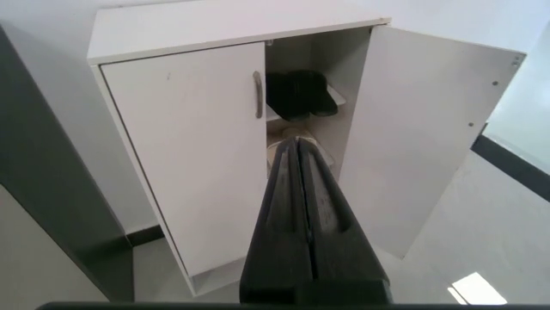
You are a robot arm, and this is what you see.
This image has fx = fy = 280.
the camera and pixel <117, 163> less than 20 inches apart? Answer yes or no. no
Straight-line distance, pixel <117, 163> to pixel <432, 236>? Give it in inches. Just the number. 43
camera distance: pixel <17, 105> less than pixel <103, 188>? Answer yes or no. yes
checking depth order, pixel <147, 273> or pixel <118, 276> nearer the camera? pixel <118, 276>
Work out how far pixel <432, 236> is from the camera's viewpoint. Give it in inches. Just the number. 42
